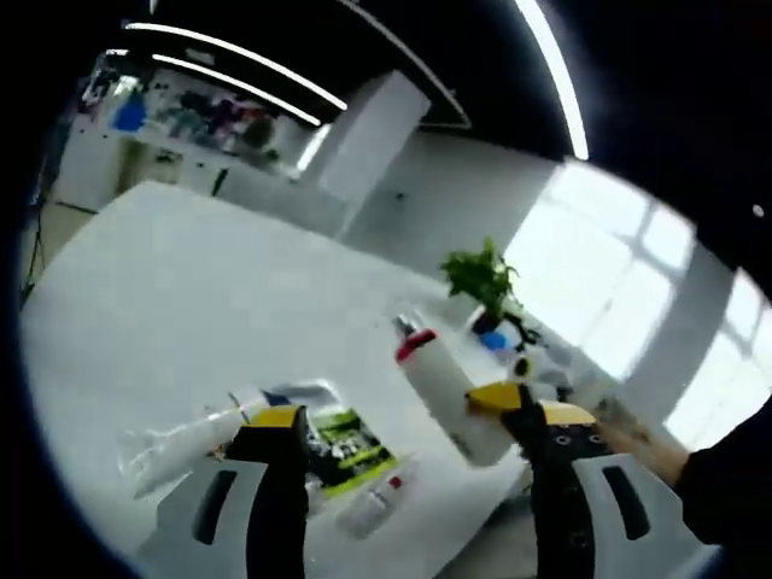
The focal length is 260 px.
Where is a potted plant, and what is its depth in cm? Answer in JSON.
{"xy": [480, 276], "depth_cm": 105.2}
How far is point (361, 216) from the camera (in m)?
3.504
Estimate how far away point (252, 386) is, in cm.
25.1
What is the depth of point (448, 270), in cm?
110.4
